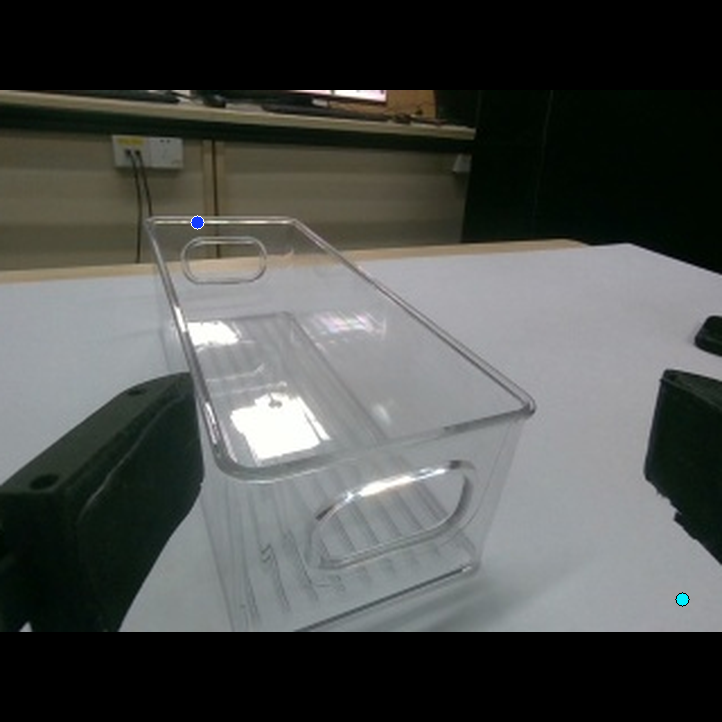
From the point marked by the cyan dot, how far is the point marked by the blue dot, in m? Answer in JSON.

{"estimate_m": 0.324}

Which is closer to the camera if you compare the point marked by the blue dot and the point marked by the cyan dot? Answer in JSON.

{"estimate": "point marked by the cyan dot"}

